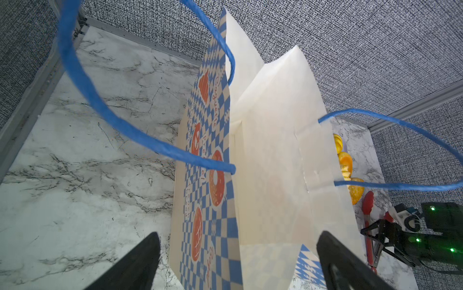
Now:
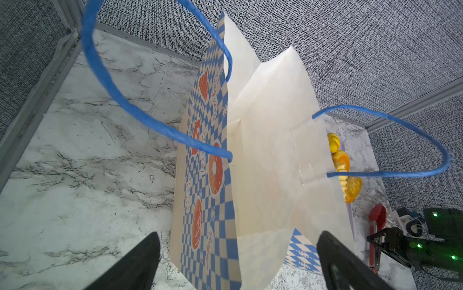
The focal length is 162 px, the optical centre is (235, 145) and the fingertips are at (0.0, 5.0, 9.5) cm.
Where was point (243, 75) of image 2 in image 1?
[246, 76]
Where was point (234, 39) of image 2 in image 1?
[236, 39]
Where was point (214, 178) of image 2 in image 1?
[216, 188]
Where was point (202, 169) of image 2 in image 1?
[203, 176]
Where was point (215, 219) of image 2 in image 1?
[216, 234]
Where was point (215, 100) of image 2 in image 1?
[217, 104]
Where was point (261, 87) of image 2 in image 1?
[264, 88]
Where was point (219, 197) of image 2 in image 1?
[221, 210]
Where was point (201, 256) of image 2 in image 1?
[202, 270]
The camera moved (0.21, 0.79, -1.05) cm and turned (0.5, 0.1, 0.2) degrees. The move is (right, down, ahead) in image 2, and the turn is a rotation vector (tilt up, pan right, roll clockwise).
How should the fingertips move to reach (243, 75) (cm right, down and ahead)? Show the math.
Match in image 1: (246, 76)
Lens distortion: small
Corrected for the turn = (246, 76) rotated by (-0.5, -0.1, -0.2) degrees = (245, 78)
Shift in y = 78 - 75 = 3 px, too small to triangulate
Depth by eye: about 25.8 cm
Right of the camera: about 1.2 cm
Down from the camera: about -10.4 cm
From the fingertips = (right, down, depth) - fingertips = (1.2, -10.4, 25.8) - (0.0, 5.0, 9.5) = (1.2, -15.4, 16.3) cm
Would the fingertips close on that exact spot? no
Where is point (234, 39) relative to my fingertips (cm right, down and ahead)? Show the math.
Match in image 1: (236, 39)
Lens distortion: small
Corrected for the turn = (236, 39) rotated by (-0.5, -0.1, -0.2) degrees = (235, 41)
Shift in y = 41 - 39 = 2 px, too small to triangulate
Depth by eye: about 20.5 cm
Right of the camera: about -0.2 cm
Down from the camera: about -12.5 cm
From the fingertips = (right, down, depth) - fingertips = (-0.2, -12.5, 20.5) - (0.0, 5.0, 9.5) = (-0.2, -17.5, 11.0) cm
Would the fingertips close on that exact spot? no
